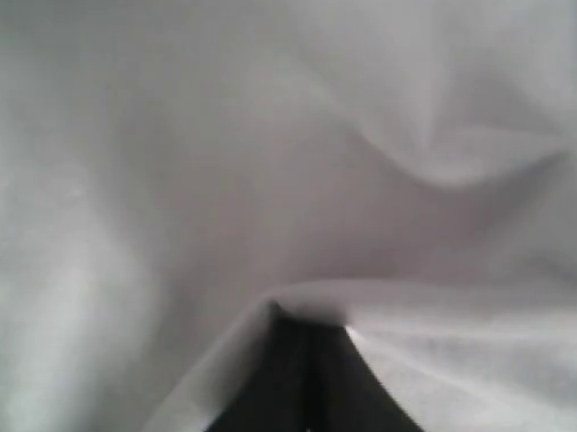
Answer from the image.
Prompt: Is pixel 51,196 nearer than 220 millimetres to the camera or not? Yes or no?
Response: Yes

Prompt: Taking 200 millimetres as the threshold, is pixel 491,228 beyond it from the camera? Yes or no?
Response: No

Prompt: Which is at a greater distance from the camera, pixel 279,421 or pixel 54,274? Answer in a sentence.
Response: The more distant is pixel 54,274.

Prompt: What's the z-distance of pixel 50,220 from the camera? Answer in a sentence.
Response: I'd say 128 millimetres.

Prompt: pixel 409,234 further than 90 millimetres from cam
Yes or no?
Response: Yes

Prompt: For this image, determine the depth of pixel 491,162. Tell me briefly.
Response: 114 millimetres from the camera.

